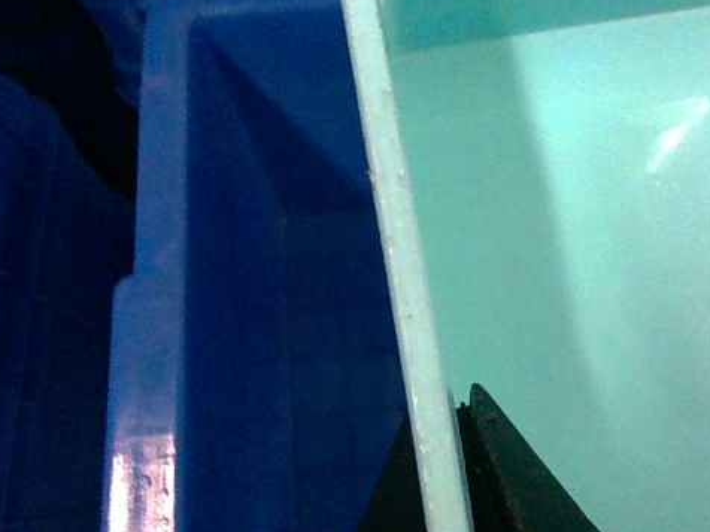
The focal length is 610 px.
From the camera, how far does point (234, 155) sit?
0.831ft

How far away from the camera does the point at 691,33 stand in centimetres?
16.8

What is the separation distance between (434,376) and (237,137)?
0.213 metres

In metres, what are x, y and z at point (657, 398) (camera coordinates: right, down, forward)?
(0.078, 0.034, 0.150)

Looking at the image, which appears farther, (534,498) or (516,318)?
(516,318)

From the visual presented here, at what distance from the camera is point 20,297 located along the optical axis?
37.8cm

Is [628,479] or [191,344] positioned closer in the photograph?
[628,479]

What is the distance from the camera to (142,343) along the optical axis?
180 millimetres

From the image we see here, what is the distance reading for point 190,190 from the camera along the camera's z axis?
202 millimetres

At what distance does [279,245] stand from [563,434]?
0.685 ft

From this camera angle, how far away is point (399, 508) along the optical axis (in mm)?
70

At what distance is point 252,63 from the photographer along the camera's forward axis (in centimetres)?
24.0

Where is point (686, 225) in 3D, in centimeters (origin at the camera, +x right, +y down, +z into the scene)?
(9.2, -1.1, 16.1)

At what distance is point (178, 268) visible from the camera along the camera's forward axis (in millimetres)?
188

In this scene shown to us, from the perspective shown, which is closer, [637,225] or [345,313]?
[637,225]

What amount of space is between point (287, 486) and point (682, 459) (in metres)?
0.193

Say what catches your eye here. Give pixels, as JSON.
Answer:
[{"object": "dark blue crate", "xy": [249, 279]}]

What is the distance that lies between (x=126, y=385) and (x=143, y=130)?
0.281ft
